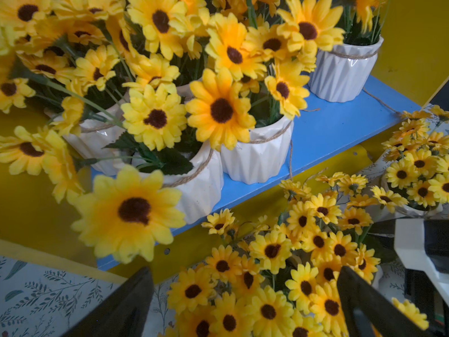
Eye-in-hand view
<question>Is the gap between the fingertips and the sunflower pot @ (252, 163) smaller than 0.2 m? Reply YES or NO.</question>
<answer>YES</answer>
<question>Along the direction of approach, how far does the blue board @ (329, 130) lie ahead of the tips? Answer in a sentence.</question>
<answer>Ignoring sideways offset, the blue board @ (329, 130) is ahead of the fingertips along the gripper's axis by 0.214 m.</answer>
<question>The blue board @ (329, 130) relative to the end effector axis, up/down, as seen from the wrist camera? Answer in a sentence.</question>
<answer>The TCP, moving up or down in the tool frame to center on the blue board @ (329, 130), needs to go 0.008 m up.</answer>
<question>Do we move right or left to line up with the blue board @ (329, 130)? Answer in a sentence.</question>
<answer>Relative to my fingers, the blue board @ (329, 130) is on my right.</answer>
